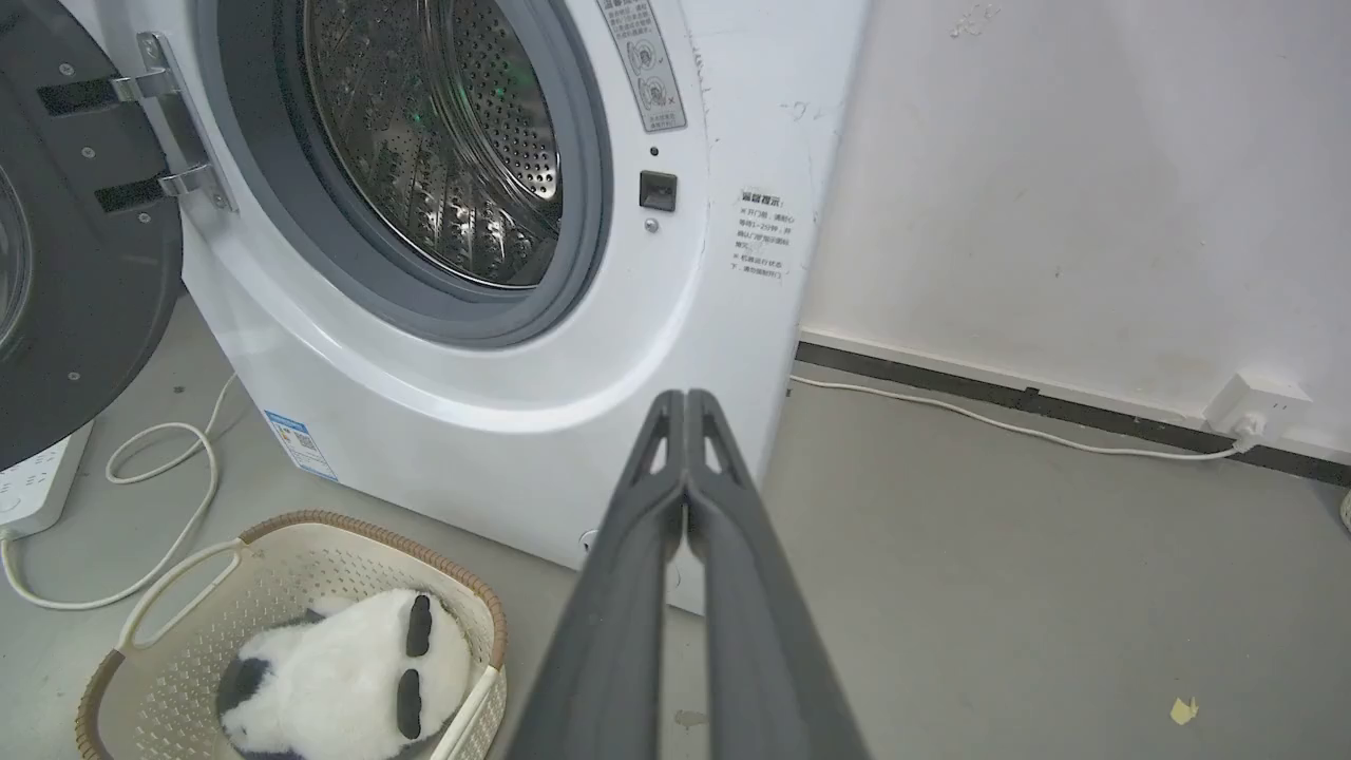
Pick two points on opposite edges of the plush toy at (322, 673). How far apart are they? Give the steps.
Physical span ≈ 21.4 cm
Opposite edges: (224, 673), (470, 673)
Apparent span = 470 − 224 = 246 px
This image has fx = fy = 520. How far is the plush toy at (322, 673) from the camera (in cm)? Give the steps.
Distance = focal length × physical span / apparent span = 520 × 21.4 / 246 = 45.2 cm
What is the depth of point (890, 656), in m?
0.568
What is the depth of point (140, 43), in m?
0.365
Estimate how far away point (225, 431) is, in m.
0.797
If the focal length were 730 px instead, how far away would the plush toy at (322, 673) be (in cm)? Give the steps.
Distance = focal length × physical span / apparent span = 730 × 21.4 / 246 = 63.5 cm
